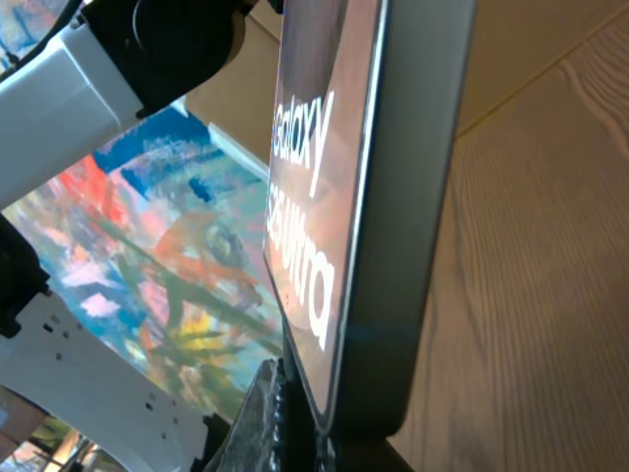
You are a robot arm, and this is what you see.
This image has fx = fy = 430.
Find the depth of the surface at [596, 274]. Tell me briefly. I'd estimate 375 mm.
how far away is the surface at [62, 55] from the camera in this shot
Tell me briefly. 195 mm, roughly.
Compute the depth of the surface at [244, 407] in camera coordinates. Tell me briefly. Estimated at 71 mm.
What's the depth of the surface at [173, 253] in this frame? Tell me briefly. The surface at [173, 253] sits about 1062 mm away.
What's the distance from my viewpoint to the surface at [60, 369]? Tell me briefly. Maybe 309 mm.
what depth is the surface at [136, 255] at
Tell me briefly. Somewhere near 1090 mm.
